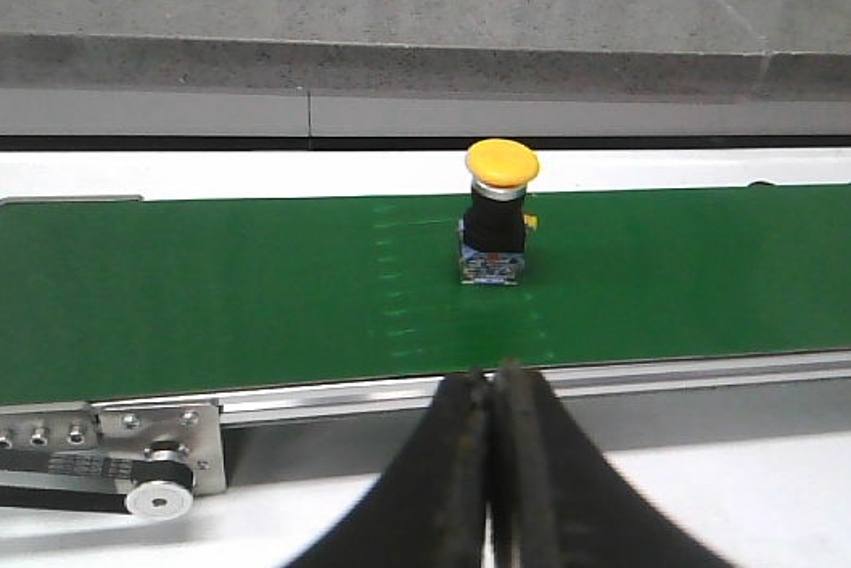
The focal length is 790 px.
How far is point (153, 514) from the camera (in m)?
0.357
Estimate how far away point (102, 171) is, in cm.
59.4
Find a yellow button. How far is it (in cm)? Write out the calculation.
Position in the image: (497, 161)
Edges: (467, 163), (538, 163)
Span in the image = 538 - 467 = 71 px
True span ≈ 3.6 cm
Depth = focal length · true span / span in the image = 790 · 3.6 / 71 = 40.1 cm
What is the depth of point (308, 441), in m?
0.425
